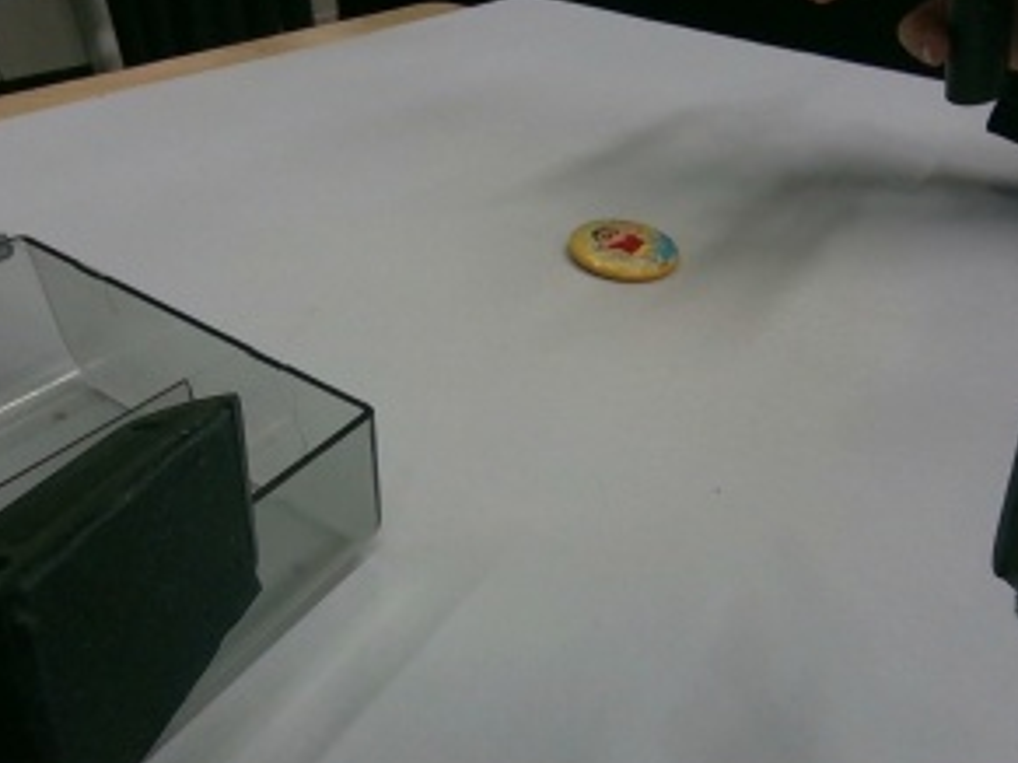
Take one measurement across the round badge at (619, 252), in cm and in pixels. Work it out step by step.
Real size: about 4.2 cm
Opposite edges: (571, 252), (676, 252)
Apparent size = 676 - 571 = 105 px
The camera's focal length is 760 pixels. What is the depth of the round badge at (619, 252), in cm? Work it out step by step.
Depth = focal length * real size / apparent size = 760 * 4.2 / 105 = 30.4 cm
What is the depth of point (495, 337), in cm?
25.4
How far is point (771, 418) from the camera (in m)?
0.231
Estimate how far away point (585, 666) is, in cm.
16.1
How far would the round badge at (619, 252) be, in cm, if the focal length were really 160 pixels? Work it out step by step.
Depth = focal length * real size / apparent size = 160 * 4.2 / 105 = 6.4 cm
